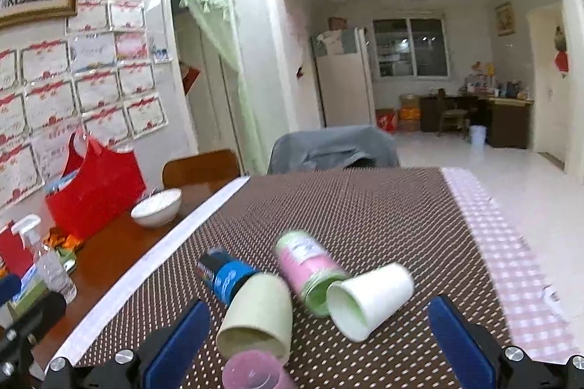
With a gradient filter shading the lower part of the frame, which of the translucent pink plastic cup at [254, 378] or the white paper cup at [380, 298] receives heavier shading? Return JSON.
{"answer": "the translucent pink plastic cup"}
If the white paper cup at [380, 298] and the translucent pink plastic cup at [254, 378] exchange spots in this image, where does the white paper cup at [380, 298] sit relative to the translucent pink plastic cup at [254, 378], left or right? Return JSON.
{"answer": "left"}
Poking the translucent pink plastic cup at [254, 378] so it drifts away from the white paper cup at [380, 298]: right or left side, as the camera sees it? Return JSON.
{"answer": "right"}
